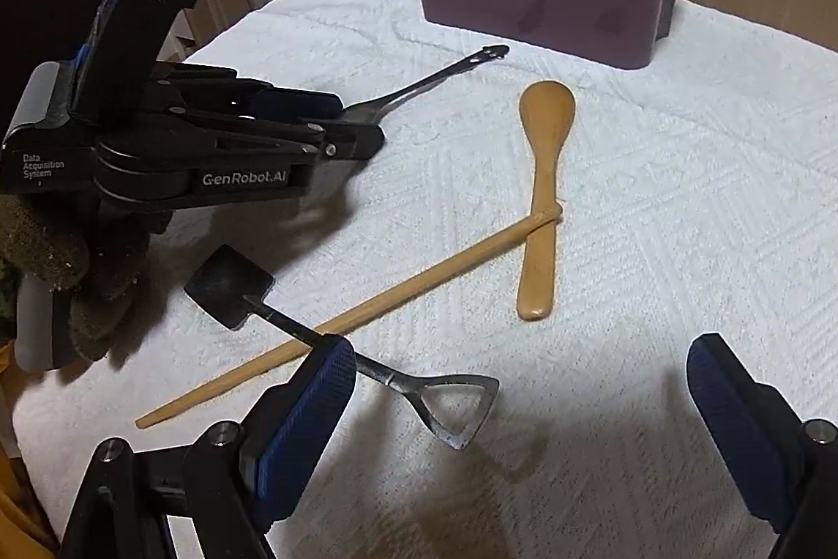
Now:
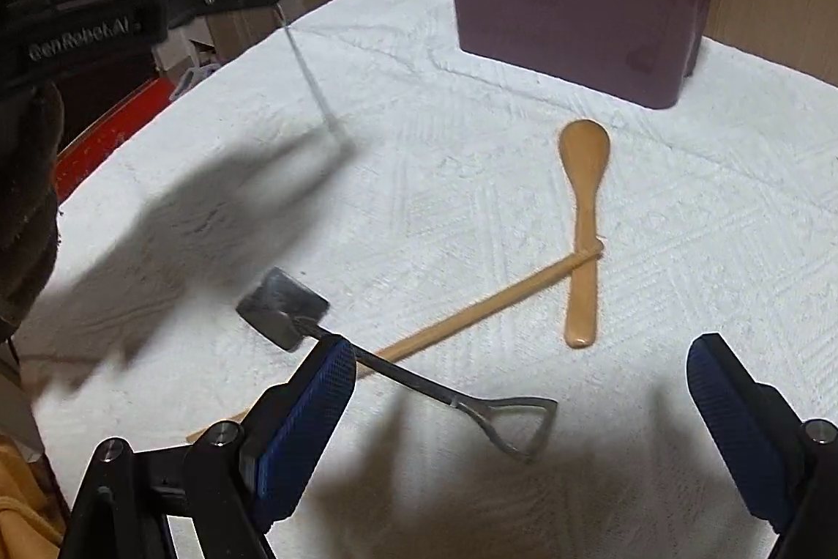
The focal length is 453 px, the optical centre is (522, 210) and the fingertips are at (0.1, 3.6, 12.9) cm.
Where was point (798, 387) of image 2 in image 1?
[787, 364]
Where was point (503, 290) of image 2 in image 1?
[451, 258]
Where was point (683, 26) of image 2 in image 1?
out of view
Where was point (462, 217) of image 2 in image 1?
[414, 185]
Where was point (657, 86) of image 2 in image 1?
[628, 46]
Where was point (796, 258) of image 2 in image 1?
[781, 220]
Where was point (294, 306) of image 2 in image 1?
[240, 283]
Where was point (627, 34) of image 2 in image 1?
out of view
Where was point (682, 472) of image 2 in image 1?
[651, 462]
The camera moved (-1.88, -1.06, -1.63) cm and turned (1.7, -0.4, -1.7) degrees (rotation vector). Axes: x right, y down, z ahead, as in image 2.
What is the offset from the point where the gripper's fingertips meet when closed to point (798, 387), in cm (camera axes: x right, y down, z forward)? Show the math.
Match in image 1: (787, 364)
Lens distortion: too large to triangulate
Depth ≈ 15.4 cm
Right of the camera ≈ 11.6 cm
Down from the camera ≈ 7.5 cm
From the fingertips = (right, down, depth) - fingertips = (11.6, 7.5, 15.4) - (0.1, 3.6, 12.9) = (11.5, 3.9, 2.5) cm
Between the fingers? no
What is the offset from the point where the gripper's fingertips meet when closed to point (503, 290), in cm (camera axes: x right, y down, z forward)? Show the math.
Match in image 1: (451, 258)
Lens distortion: small
Without the rotation = (451, 258) rotated by (-1.7, 0.4, 1.7) degrees = (452, 269)
Disparity in x = 452 - 503 = -51 px
Pixels from centre = 452 - 522 = -70 px
Depth = (focal length × move right - pixels from centre × move ahead) / disparity = (453 × (-1.88) - (-70) × (-1.63)) / (-51) = (-851.64 - 114.1) / (-51) = -965.74 / (-51) = 18.9 cm
Right of the camera = (x - centre x) × depth / focal length = (503 - 522) × 18.9 / 453 = -0.8 cm
Down from the camera = (y - centre y) × depth / focal length = (290 - 210) × 18.9 / 453 = 3.3 cm
From the fingertips = (right, down, depth) - fingertips = (-0.8, 3.3, 18.9) - (0.1, 3.6, 12.9) = (-0.9, -0.3, 6.0) cm
Between the fingers? no
